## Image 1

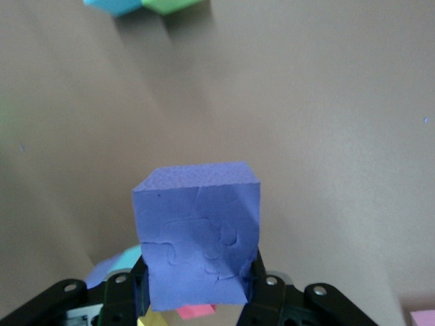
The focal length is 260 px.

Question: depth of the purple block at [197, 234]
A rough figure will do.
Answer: 12 centimetres

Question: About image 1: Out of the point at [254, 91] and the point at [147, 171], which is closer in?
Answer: the point at [254, 91]

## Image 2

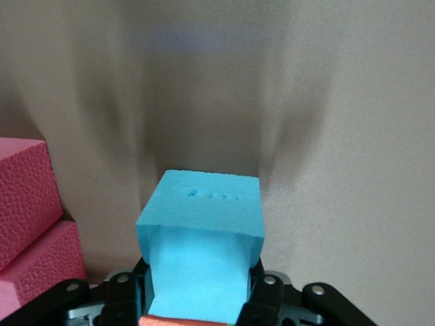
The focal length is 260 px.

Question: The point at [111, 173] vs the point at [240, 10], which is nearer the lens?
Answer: the point at [240, 10]

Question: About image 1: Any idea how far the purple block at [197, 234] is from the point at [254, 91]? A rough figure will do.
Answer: 25 centimetres

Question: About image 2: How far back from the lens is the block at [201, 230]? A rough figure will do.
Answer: 11 centimetres

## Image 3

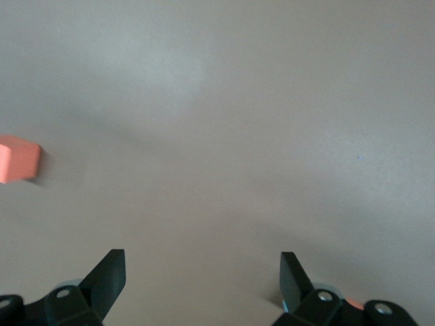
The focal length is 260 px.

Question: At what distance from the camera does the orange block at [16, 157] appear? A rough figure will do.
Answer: 43 centimetres

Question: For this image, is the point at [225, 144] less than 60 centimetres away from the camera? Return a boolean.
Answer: true

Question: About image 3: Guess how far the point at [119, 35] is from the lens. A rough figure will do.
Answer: 42 centimetres

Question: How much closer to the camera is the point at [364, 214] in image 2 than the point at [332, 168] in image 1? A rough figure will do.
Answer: 18 centimetres

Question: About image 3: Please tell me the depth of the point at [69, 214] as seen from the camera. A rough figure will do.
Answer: 48 centimetres

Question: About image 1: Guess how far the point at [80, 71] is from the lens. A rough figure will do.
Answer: 36 centimetres

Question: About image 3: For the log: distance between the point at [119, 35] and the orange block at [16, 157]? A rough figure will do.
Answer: 26 centimetres

